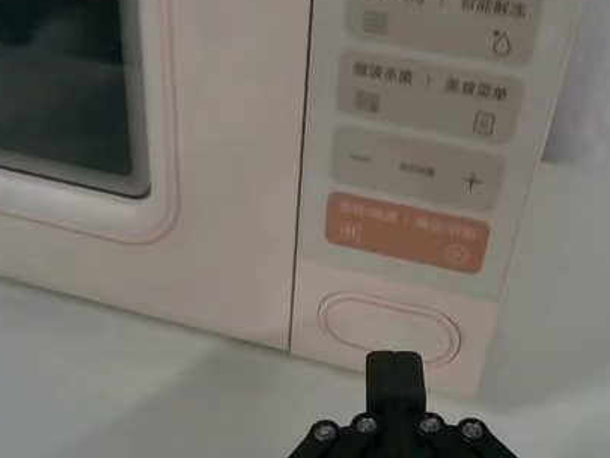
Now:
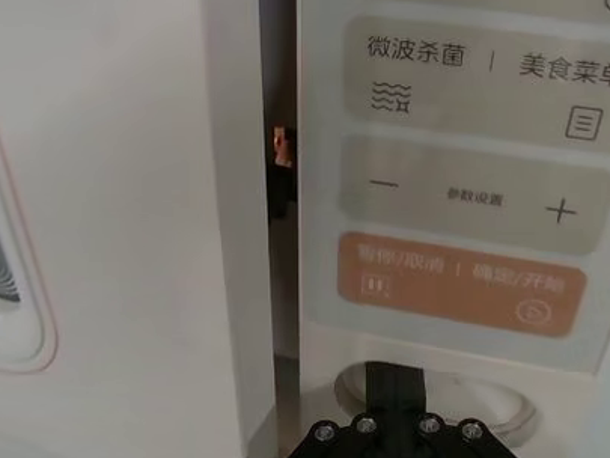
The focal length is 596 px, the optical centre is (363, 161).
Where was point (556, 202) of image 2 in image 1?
[469, 175]
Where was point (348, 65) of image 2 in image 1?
[341, 80]
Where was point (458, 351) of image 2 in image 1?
[406, 284]
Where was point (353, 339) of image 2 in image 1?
[333, 274]
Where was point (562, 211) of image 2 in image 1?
[472, 181]
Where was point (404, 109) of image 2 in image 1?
[374, 109]
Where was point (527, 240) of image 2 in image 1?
[451, 201]
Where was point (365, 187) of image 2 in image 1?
[347, 160]
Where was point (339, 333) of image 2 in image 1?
[324, 269]
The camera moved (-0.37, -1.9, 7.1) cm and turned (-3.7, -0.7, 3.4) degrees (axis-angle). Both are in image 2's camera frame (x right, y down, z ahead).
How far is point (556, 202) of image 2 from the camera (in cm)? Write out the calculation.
Same point in image 1: (469, 175)
Lens distortion: small
Without the rotation = (469, 175) rotated by (3.7, 0.7, -3.4) degrees = (476, 130)
Disparity in x = 476 - 556 = -80 px
Pixels from centre = 476 - 363 = 113 px
Depth = (focal length * move right - pixels from centre * move ahead) / disparity = (596 * (-0.37) - 113 * 7.1) / (-80) = (-220.52 - 802.3) / (-80) = -1022.82 / (-80) = 12.8 cm
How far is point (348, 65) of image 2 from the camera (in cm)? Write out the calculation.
Same point in image 1: (341, 80)
Lens distortion: small
Without the rotation = (341, 80) rotated by (3.7, 0.7, -3.4) degrees = (342, 42)
Disparity in y = 42 - 65 = -23 px
Pixels from centre = 42 - 161 = -119 px
Depth = (focal length * move down - pixels from centre * move ahead) / disparity = (596 * (-1.9) - (-119) * 7.1) / (-23) = (-1132.4 - (-844.9)) / (-23) = -287.5 / (-23) = 12.5 cm
